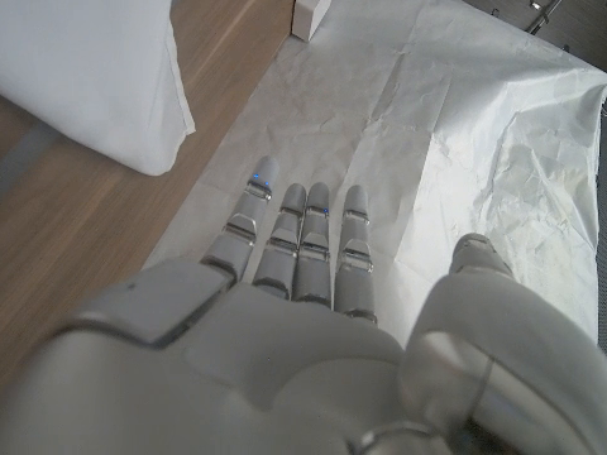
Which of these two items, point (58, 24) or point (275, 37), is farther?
point (275, 37)

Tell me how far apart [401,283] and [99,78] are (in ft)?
1.353

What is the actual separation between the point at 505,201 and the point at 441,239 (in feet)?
0.665

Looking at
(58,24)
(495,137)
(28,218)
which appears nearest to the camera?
(58,24)

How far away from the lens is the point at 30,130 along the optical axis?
23.6 centimetres

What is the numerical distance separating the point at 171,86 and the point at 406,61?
51.9 centimetres

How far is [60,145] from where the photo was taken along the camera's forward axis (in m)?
0.264

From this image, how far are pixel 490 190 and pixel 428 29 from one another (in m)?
0.420

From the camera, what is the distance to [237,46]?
0.469m

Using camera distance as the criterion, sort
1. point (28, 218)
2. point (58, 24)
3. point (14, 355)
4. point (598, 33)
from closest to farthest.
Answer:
point (58, 24) → point (28, 218) → point (14, 355) → point (598, 33)

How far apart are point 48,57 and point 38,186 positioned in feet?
0.334

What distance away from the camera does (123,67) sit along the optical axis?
0.266 metres

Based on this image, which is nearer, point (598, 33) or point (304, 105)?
point (304, 105)

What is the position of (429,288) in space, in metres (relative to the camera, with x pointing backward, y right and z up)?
(-0.450, 0.214, -0.096)

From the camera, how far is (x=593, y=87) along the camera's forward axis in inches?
27.18

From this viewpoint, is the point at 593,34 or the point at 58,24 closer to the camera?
the point at 58,24

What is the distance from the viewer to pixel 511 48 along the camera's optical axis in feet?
2.221

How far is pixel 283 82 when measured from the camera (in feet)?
2.009

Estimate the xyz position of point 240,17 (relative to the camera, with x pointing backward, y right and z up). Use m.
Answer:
(-0.440, -0.089, 0.287)

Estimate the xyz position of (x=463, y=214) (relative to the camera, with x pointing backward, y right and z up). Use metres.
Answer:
(-0.520, 0.316, 0.024)

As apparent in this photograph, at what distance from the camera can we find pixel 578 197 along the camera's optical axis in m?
0.587

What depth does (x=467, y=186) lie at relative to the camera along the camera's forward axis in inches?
20.96

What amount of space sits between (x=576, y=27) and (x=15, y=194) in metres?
2.207
